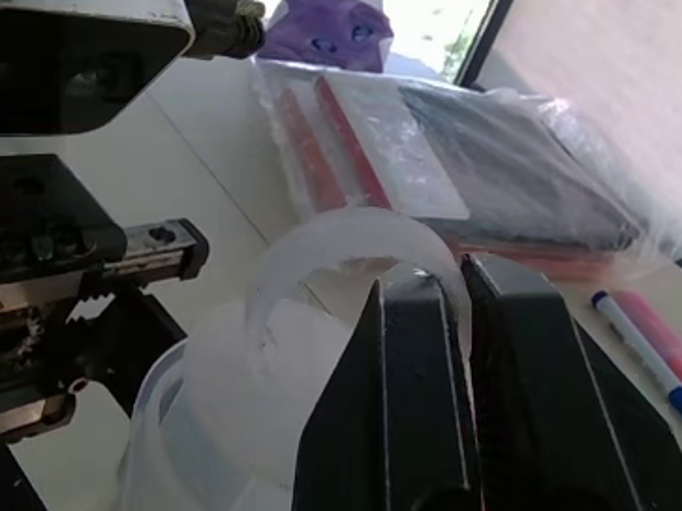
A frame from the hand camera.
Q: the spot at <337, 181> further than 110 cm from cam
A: No
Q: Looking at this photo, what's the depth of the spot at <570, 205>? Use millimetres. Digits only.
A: 535
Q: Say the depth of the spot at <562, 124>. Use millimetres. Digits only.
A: 609
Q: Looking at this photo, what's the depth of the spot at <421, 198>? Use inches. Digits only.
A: 18.3
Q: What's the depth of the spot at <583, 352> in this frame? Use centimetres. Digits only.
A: 7.1
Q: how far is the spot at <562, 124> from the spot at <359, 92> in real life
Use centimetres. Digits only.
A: 19.4
